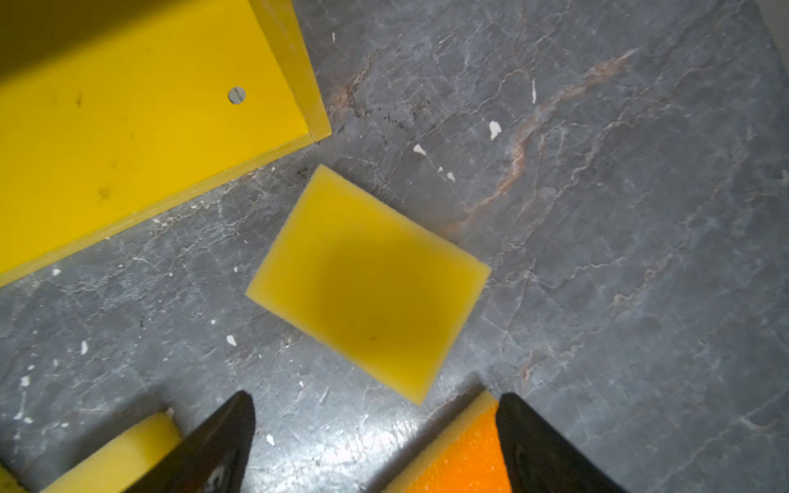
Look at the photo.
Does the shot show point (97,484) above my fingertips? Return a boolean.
False
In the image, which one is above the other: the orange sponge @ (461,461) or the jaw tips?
The jaw tips
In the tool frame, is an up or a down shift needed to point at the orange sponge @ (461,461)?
Down
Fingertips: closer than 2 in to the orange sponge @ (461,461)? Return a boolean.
False
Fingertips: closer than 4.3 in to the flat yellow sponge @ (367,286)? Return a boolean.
True
